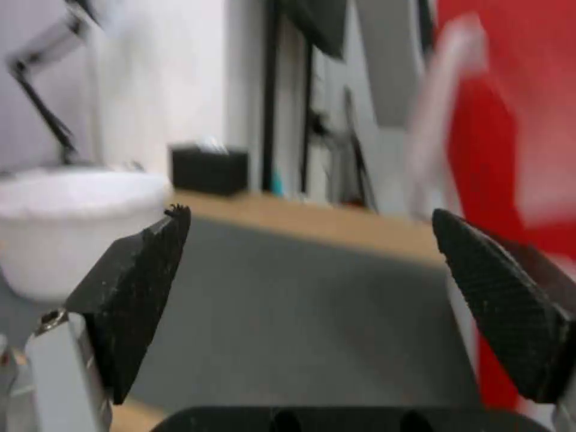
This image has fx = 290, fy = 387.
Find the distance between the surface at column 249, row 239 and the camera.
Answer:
It's roughly 56.6 cm from the lens.
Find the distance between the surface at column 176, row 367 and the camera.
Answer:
29.0 cm, roughly.
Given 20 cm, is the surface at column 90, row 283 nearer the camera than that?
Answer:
Yep
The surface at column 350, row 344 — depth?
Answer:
It's 33.1 cm away.
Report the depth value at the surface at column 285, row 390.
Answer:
27.1 cm or so.
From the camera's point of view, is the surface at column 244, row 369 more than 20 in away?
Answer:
Nope
